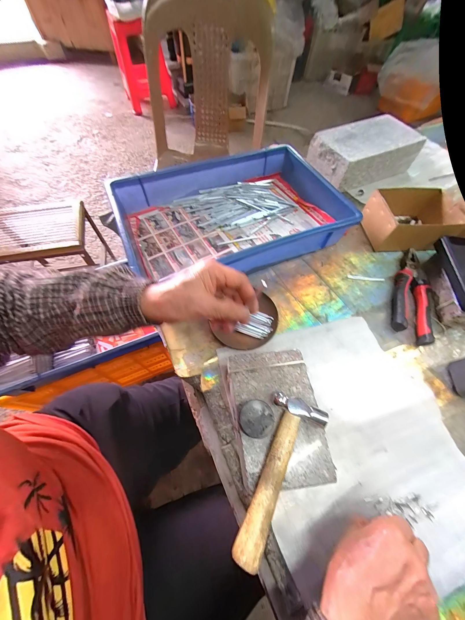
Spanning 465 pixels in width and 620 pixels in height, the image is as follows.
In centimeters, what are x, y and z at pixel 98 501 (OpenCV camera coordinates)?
(-15.6, 22.3, 25.9)

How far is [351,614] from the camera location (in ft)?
0.589

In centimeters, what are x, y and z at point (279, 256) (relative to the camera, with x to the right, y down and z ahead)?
(8.8, -10.1, 41.7)

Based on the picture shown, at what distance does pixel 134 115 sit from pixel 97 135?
0.372 meters

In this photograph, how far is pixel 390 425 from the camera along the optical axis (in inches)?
11.75

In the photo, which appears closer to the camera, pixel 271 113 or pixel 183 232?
pixel 183 232

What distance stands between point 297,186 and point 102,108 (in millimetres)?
2114

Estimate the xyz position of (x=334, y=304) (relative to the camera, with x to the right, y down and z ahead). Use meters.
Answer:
(0.186, -0.011, 0.404)

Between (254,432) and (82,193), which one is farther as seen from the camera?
(82,193)

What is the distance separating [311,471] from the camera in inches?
9.37

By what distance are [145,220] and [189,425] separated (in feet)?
1.413

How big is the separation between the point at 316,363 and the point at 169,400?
0.881 ft

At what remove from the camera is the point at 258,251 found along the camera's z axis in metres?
0.370

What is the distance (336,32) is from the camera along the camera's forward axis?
5.775ft

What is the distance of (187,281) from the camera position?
0.236 metres

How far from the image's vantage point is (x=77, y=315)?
236mm

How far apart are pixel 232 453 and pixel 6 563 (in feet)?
0.654

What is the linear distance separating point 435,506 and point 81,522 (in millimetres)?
413

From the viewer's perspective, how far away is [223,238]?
0.470 m

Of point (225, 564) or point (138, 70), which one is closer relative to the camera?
point (225, 564)

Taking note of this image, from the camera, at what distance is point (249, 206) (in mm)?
515

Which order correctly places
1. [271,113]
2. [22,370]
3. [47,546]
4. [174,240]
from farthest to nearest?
[271,113] > [22,370] > [174,240] > [47,546]

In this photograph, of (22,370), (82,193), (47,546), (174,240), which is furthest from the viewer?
(82,193)
